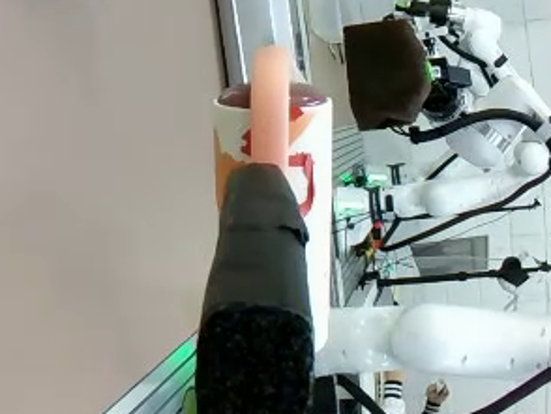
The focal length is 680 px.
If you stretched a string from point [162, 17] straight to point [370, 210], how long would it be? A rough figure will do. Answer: 1.72 meters.
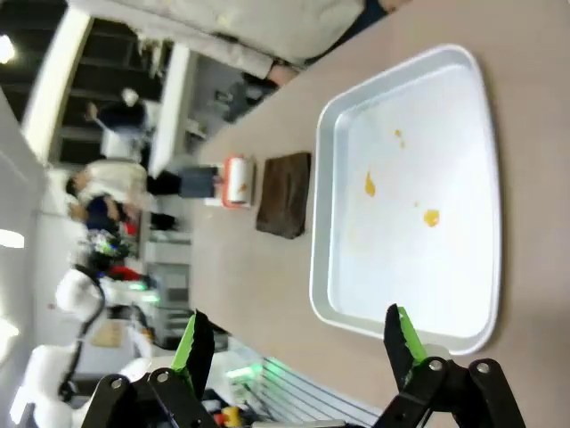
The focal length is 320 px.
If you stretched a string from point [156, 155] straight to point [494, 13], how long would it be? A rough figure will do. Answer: 2.19 meters.
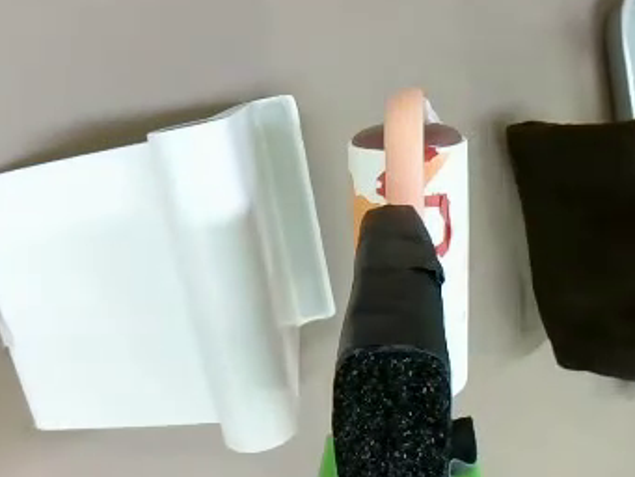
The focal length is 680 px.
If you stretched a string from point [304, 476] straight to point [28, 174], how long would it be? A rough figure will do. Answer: 0.21 meters.
